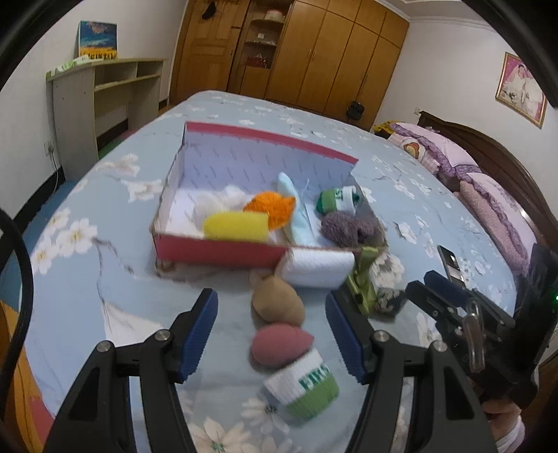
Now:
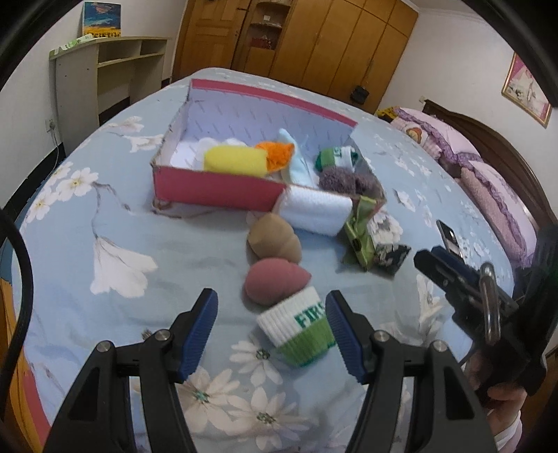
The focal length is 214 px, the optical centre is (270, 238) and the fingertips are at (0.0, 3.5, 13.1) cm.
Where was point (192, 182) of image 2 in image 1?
[193, 248]
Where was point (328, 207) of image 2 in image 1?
[331, 267]
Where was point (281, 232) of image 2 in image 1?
[285, 299]
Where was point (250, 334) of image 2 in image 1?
[258, 392]
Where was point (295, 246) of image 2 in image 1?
[299, 311]
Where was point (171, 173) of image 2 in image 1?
[171, 240]
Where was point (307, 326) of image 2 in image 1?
[311, 389]
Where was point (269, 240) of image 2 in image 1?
[273, 307]
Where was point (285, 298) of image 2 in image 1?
[290, 363]
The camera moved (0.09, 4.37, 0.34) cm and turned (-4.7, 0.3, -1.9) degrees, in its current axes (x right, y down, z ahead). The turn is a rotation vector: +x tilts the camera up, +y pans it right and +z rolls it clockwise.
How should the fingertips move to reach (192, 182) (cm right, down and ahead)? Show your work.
In image 1: (193, 248)
Lens distortion: too large to triangulate
Depth by eye: about 18.8 cm
Right of the camera: about -7.3 cm
Down from the camera: about -5.3 cm
From the fingertips = (right, down, depth) - fingertips = (-7.3, -5.3, 18.8) - (0.0, 3.5, 13.1) = (-7.3, -8.8, 5.7) cm
Between the fingers? no
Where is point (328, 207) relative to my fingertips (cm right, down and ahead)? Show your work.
In image 1: (331, 267)
Lens distortion: small
Corrected for the turn = (331, 267) rotated by (4.7, -0.3, 1.9) degrees = (329, 251)
Disparity in y = 251 - 207 = 44 px
Pixels from centre = 251 - 238 = 13 px
Depth = (focal length * move down - pixels from centre * move ahead) / disparity = (214 * 4.37 - 13 * 0.34) / 44 = (935.18 - 4.42) / 44 = 930.76 / 44 = 21.2 cm
Right of the camera: about 6.0 cm
Down from the camera: about -3.1 cm
From the fingertips = (right, down, depth) - fingertips = (6.0, -3.1, 21.2) - (0.0, 3.5, 13.1) = (6.0, -6.6, 8.1) cm
Between the fingers? no
